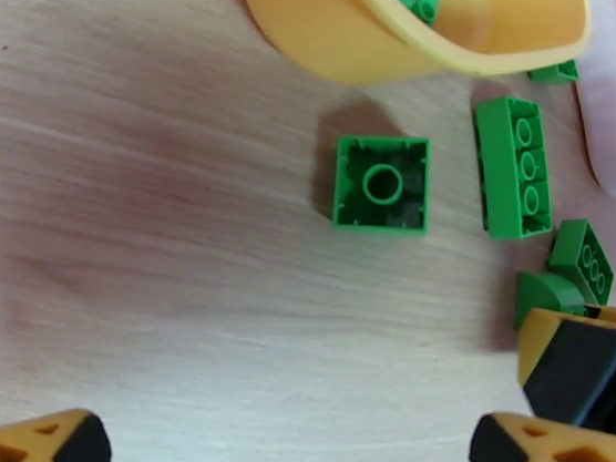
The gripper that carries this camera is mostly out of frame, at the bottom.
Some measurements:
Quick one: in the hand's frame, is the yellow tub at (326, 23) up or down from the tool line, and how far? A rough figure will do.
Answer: Up: 3 in.
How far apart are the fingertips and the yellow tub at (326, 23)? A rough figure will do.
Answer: 4 in.
